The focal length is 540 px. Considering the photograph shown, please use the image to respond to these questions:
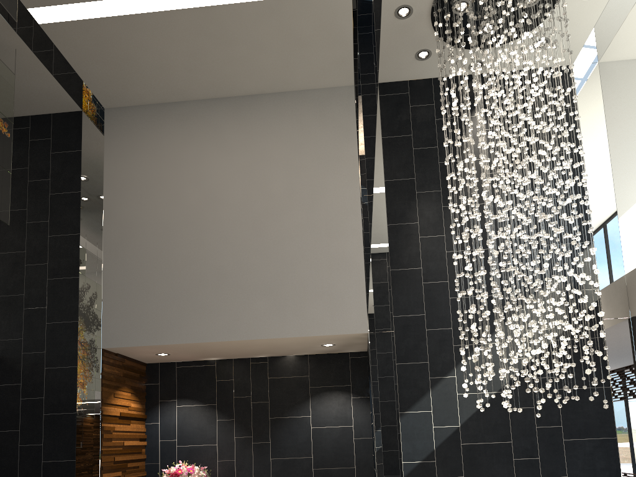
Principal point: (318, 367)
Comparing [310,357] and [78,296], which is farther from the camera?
[310,357]

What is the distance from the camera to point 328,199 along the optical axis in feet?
21.3

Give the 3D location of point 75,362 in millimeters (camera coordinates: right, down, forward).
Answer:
(-2928, -57, 6466)

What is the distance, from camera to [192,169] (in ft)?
21.9

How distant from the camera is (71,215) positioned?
6732mm

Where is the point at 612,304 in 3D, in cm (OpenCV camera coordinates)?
(332, -71, 604)

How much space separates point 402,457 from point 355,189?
10.6 ft

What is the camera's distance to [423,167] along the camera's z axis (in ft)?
21.1

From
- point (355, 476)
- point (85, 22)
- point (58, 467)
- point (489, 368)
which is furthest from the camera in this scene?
point (355, 476)

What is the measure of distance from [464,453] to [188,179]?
4.68m

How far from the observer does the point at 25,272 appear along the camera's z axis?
6.68 meters

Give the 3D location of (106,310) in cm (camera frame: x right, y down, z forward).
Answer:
(-258, -69, 652)

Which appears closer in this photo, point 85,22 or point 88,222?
point 85,22

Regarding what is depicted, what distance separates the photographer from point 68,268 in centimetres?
664

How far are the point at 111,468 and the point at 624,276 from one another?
6.40m

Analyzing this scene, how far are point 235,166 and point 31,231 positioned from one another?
270 cm

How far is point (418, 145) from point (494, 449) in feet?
12.2

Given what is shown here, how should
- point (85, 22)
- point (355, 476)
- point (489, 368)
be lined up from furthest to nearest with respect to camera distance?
1. point (355, 476)
2. point (85, 22)
3. point (489, 368)

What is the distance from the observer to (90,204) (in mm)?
6729

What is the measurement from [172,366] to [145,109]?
3397 mm

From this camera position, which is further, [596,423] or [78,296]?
[78,296]

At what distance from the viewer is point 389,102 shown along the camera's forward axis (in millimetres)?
6584

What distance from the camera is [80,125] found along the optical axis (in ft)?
22.6
